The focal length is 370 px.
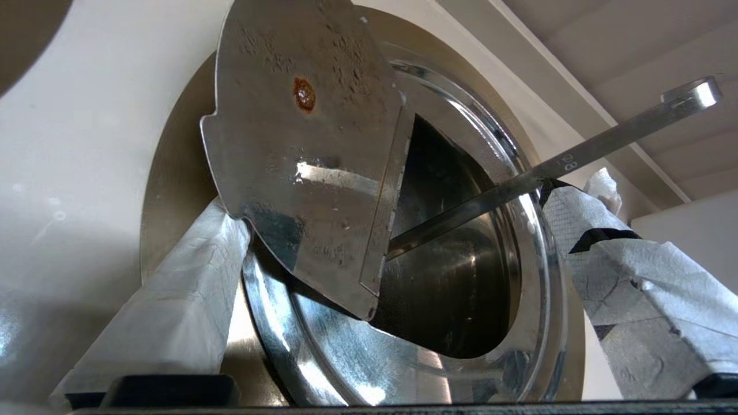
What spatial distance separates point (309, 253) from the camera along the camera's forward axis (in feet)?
0.434

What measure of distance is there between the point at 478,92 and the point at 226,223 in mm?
231

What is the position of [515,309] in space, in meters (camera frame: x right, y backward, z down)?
(0.089, -0.228, 0.062)

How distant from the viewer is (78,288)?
0.109 metres

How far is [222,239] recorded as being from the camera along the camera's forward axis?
87mm

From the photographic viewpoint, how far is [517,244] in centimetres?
24.6

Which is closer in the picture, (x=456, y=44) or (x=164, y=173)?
(x=164, y=173)

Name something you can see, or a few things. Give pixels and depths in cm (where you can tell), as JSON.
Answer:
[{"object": "stainless lid", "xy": [300, 144]}, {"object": "slanting ladle handle", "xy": [605, 144]}, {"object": "well", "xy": [168, 173], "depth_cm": 13.1}]

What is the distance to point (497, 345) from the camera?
0.688 feet

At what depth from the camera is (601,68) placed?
327 mm

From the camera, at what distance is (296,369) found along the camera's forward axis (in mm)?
137

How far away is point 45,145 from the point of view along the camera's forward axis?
0.113 m

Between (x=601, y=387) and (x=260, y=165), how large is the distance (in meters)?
0.298

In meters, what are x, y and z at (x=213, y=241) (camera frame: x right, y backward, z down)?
(-0.036, -0.085, 0.008)

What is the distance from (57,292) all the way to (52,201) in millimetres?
27

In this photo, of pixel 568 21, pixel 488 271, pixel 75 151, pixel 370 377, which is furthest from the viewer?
pixel 568 21

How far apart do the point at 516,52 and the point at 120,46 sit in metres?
0.284

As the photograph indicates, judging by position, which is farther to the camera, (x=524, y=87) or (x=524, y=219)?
(x=524, y=87)
